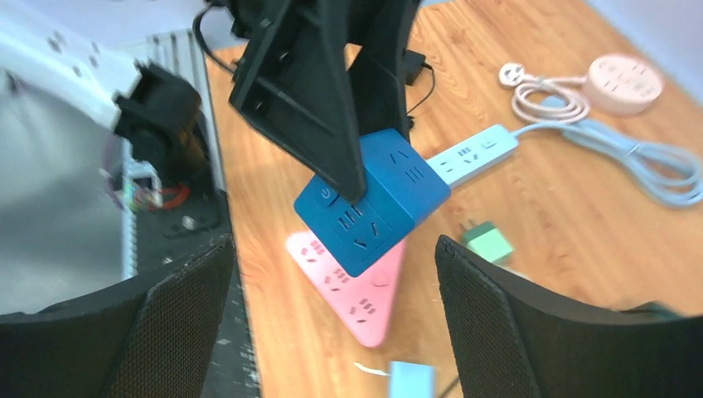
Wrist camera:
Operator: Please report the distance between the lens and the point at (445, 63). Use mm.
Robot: 590 mm
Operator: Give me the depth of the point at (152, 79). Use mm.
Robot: 375 mm
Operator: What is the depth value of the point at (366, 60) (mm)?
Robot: 229 mm
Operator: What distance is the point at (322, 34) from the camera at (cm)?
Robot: 16.3 cm
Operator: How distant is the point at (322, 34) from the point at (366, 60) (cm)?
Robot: 7.2 cm
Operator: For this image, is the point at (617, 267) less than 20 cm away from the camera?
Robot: no
